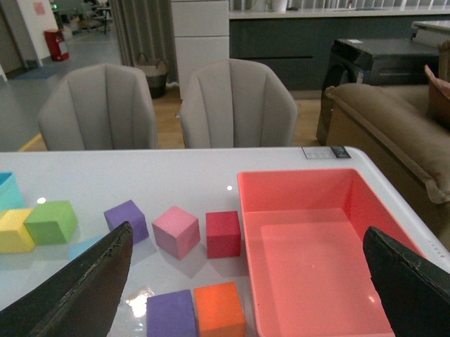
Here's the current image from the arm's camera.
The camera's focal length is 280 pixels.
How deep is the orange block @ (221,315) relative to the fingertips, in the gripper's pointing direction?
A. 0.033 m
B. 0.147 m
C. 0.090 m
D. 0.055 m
B
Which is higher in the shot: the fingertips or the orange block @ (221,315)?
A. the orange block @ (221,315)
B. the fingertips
B
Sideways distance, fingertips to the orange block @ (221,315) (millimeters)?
14 mm to the left
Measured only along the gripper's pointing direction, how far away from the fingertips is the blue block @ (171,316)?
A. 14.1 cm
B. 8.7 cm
A
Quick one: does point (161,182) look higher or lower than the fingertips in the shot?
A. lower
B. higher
B
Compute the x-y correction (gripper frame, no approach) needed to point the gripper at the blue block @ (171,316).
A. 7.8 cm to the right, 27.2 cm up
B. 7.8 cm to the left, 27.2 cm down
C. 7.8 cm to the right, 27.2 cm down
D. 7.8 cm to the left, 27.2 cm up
B
